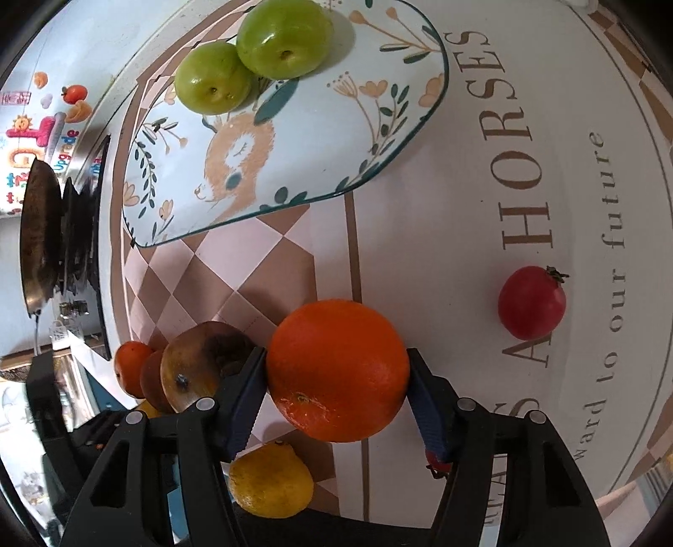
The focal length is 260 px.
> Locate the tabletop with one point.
(462,202)
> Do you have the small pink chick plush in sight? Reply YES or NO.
NO
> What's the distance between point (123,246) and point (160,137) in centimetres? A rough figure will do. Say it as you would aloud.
fourteen centimetres
